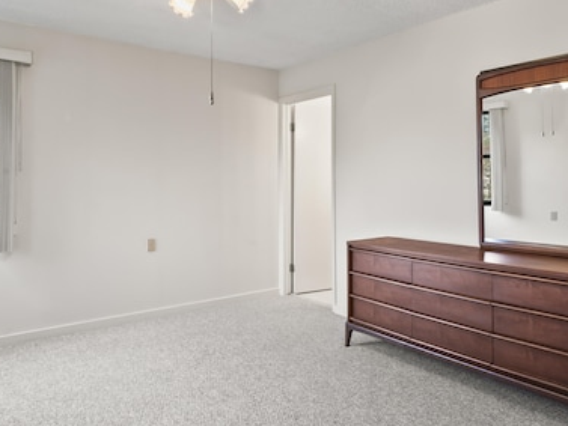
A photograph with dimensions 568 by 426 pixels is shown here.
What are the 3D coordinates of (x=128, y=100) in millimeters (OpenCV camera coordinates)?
(-1332, -979, 3895)

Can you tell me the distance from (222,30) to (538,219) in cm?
263

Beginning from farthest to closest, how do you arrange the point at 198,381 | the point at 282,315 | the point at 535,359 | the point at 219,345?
the point at 282,315 > the point at 219,345 > the point at 198,381 > the point at 535,359

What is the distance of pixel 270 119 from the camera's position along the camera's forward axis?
4793 mm

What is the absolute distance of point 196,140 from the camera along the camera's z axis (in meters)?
4.30

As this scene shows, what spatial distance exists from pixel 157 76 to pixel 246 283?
7.20 ft

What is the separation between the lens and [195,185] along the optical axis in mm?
4330

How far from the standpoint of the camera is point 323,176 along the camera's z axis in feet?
16.6

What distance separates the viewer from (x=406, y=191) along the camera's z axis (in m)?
3.58

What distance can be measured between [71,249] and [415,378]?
9.04 ft

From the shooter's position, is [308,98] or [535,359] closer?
[535,359]

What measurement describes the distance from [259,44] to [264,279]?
93.0 inches

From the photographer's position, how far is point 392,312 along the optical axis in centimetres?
312

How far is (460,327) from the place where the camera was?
270cm

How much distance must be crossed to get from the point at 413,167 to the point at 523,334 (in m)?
1.51

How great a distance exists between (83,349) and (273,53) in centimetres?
293

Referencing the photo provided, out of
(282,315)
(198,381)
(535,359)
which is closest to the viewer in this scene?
(535,359)

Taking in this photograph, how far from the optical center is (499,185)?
294 centimetres

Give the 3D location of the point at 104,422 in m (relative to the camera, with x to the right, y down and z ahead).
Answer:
(-0.91, 1.06, 2.39)

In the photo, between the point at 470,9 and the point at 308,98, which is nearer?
the point at 470,9

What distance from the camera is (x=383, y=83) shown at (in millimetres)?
3699

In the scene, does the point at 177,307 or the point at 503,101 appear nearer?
the point at 503,101

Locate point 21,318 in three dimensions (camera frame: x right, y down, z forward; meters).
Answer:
(-1.99, 0.79, 3.55)
